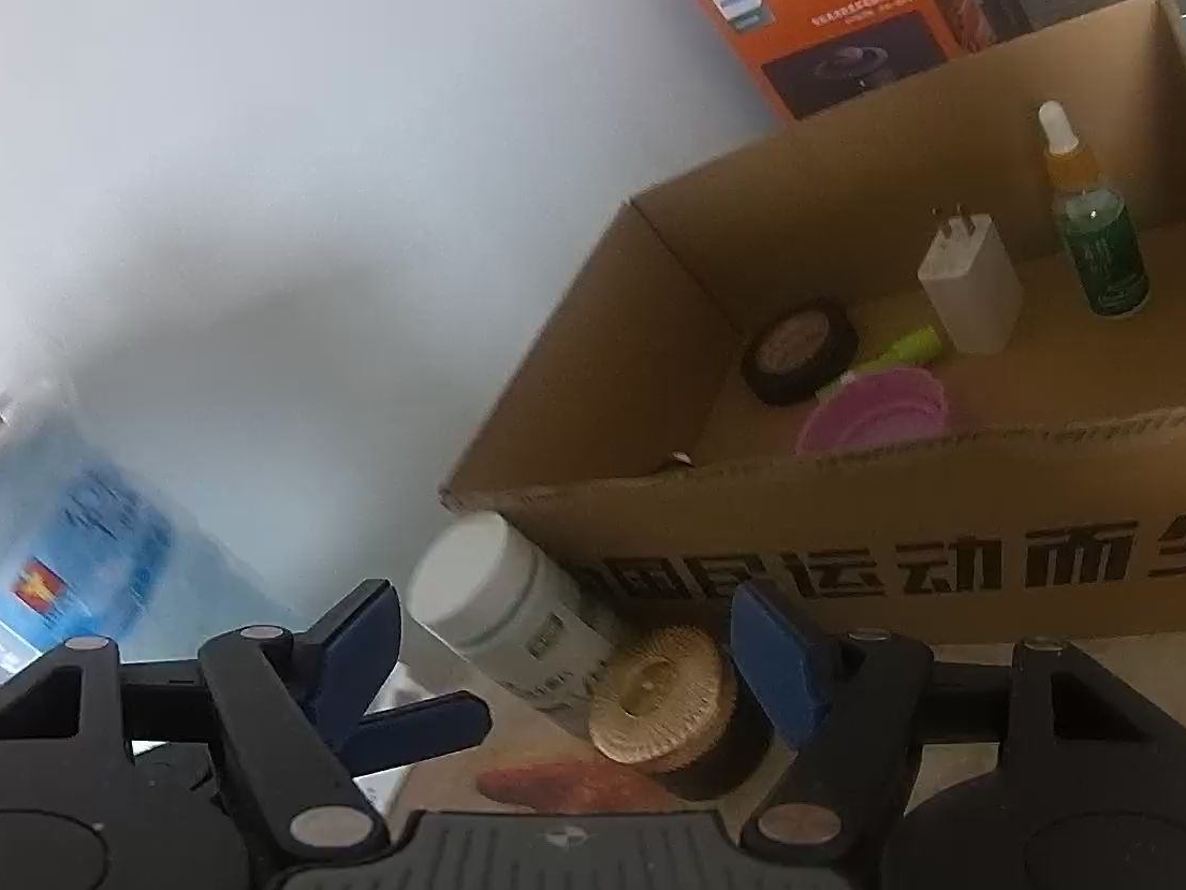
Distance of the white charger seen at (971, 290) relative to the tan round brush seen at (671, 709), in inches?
8.0 inches
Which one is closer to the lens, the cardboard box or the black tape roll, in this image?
the cardboard box
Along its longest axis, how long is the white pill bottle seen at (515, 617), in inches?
3.2 inches
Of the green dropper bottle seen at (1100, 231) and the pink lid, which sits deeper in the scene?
the pink lid
